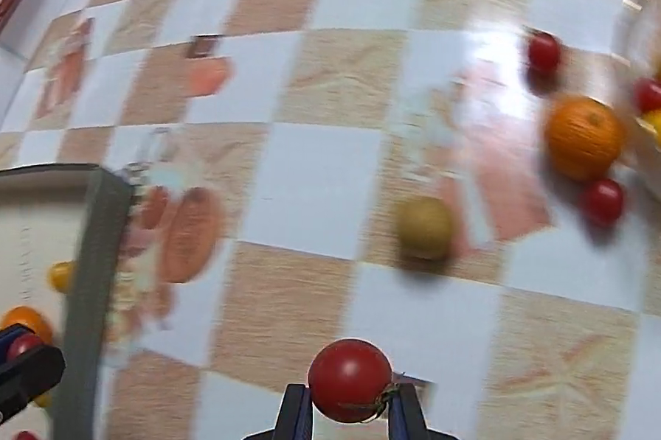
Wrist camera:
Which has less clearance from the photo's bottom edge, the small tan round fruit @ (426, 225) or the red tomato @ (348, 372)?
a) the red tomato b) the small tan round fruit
a)
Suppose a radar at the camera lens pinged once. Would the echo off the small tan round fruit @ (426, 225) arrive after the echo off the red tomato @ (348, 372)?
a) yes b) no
a)
